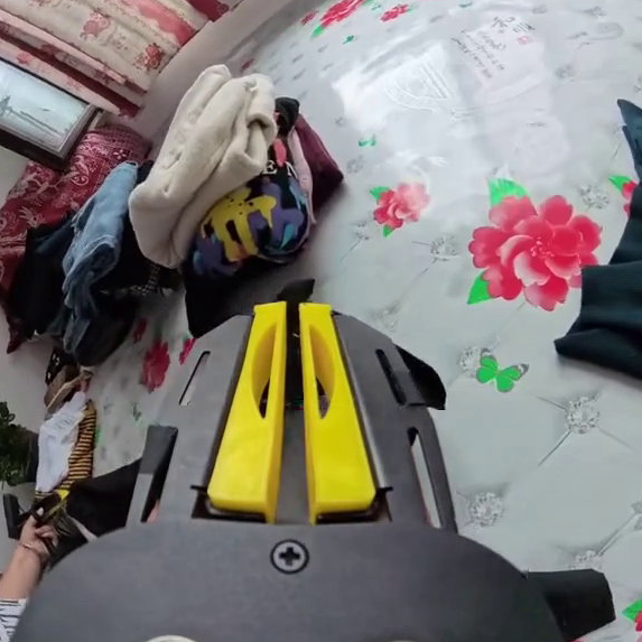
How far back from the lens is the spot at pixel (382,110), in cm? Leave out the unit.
55.9
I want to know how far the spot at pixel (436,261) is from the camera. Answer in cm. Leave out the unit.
41.2
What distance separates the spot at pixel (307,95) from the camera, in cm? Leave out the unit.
74.4
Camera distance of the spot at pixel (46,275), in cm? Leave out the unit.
75.2
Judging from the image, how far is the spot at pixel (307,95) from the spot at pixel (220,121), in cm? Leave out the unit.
50.5
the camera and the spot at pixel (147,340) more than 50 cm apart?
Yep
